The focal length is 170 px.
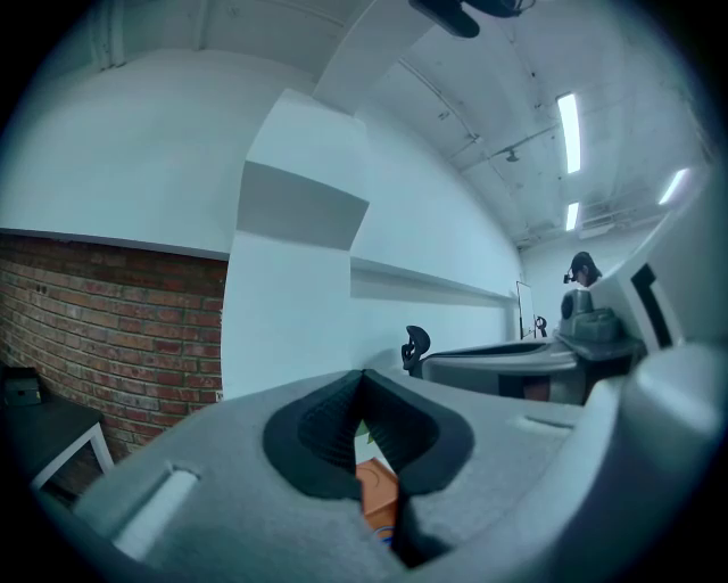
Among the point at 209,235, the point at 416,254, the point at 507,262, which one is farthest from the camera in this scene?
the point at 507,262

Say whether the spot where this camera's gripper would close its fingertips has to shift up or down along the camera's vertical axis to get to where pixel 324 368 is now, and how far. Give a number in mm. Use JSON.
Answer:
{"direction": "down", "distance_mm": 214}

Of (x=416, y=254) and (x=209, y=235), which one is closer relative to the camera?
(x=209, y=235)

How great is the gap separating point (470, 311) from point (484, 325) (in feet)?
1.348

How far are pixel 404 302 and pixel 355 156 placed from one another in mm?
820

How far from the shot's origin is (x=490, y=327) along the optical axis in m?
1.849

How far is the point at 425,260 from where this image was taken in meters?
0.993

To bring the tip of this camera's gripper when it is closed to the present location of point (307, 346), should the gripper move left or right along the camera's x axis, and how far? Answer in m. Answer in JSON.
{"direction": "left", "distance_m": 0.186}

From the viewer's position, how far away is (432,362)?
0.109 meters

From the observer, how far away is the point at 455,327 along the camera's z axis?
1.355m

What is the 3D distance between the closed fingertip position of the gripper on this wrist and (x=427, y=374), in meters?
0.039

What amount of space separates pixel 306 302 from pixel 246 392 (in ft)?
1.099

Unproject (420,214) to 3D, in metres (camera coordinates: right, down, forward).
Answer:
(0.377, -0.487, 1.059)

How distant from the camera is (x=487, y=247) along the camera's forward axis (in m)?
1.810

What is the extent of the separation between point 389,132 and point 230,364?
1749 mm

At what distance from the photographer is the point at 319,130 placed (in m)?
0.490

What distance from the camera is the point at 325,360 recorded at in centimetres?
54.5

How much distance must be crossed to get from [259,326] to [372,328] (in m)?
0.571

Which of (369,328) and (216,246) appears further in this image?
(369,328)

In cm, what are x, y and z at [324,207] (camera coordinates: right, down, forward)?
(-12.4, -26.0, 52.1)

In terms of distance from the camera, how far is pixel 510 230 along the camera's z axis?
9.751 feet

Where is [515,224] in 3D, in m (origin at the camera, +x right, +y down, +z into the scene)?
(3.152, -1.308, 2.755)

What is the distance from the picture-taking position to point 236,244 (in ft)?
1.486

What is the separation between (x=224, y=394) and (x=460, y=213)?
6.707 ft

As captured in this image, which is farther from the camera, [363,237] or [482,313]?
[482,313]

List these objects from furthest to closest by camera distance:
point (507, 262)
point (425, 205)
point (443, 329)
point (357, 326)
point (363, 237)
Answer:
1. point (507, 262)
2. point (443, 329)
3. point (425, 205)
4. point (357, 326)
5. point (363, 237)

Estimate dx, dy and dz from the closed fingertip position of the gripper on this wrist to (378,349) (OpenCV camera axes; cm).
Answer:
(7.2, 27.5, 78.4)
